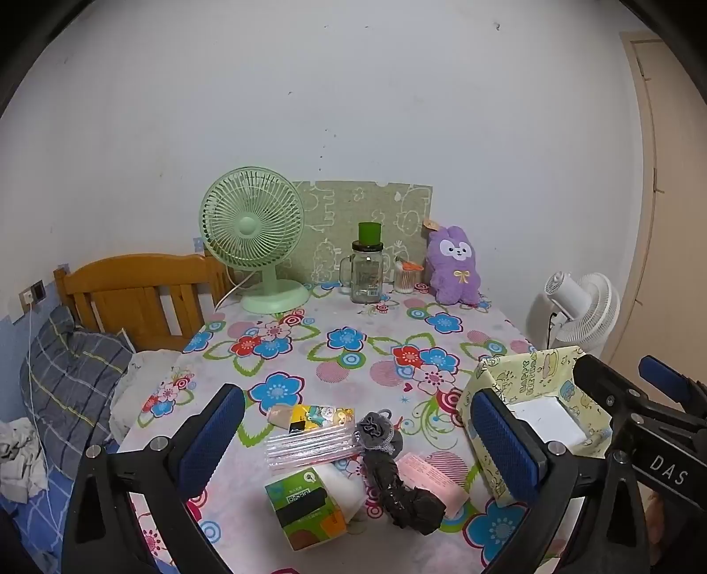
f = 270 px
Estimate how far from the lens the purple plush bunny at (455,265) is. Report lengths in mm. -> 644 mm
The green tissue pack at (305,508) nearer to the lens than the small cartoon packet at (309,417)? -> yep
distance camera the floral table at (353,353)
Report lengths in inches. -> 18.6 in
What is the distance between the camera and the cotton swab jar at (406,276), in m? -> 0.692 m
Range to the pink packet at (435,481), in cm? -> 24.2 cm
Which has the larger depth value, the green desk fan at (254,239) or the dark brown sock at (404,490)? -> the green desk fan
